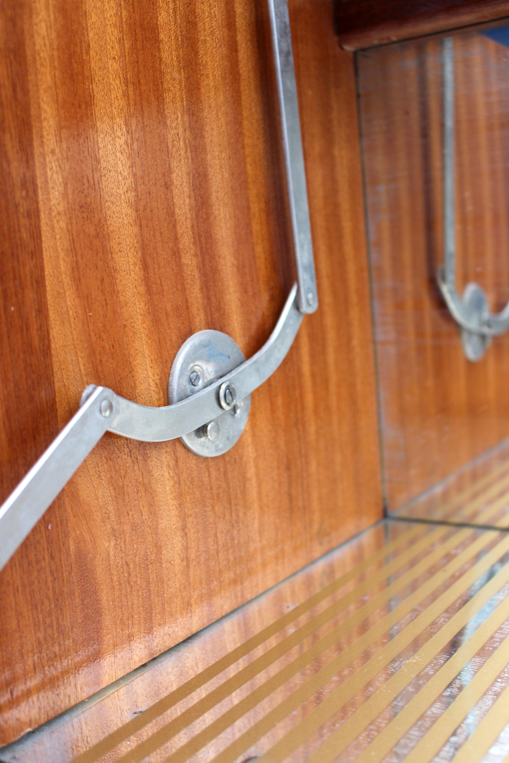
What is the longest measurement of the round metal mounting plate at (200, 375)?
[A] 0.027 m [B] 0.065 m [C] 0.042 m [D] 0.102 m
[B] 0.065 m
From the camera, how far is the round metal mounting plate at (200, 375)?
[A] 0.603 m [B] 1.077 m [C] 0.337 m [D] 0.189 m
[A] 0.603 m
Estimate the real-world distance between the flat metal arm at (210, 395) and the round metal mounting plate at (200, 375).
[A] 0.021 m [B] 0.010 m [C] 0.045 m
[A] 0.021 m
